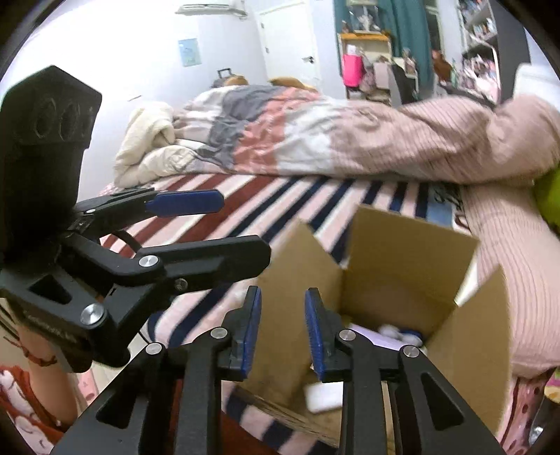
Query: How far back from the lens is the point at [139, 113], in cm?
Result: 66.1 cm
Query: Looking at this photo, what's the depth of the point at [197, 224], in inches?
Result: 19.3 in
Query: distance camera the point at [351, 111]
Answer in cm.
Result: 54.6 cm
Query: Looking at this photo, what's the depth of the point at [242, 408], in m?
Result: 0.210 m
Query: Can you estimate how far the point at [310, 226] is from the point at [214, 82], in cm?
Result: 276.8 cm
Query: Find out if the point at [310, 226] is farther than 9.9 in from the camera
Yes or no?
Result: yes
